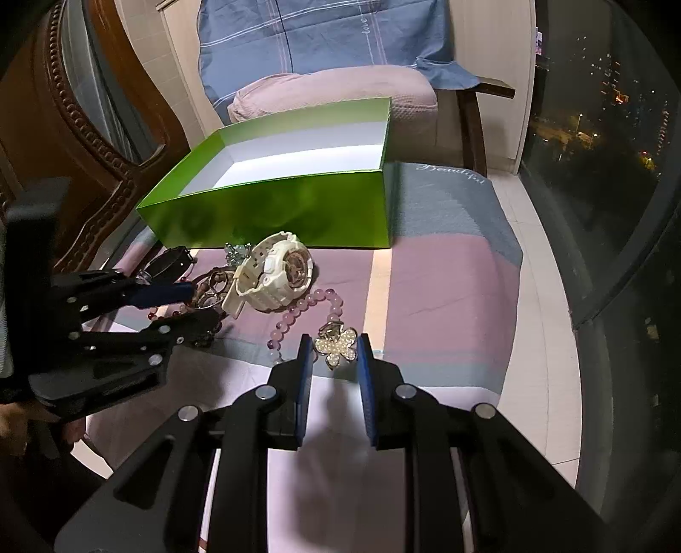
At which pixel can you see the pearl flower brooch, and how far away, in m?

(x=339, y=347), 0.123 m

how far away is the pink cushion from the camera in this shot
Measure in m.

0.325 m

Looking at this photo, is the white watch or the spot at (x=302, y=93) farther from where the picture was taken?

the spot at (x=302, y=93)

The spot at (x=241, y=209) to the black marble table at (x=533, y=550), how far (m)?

black marble table not visible

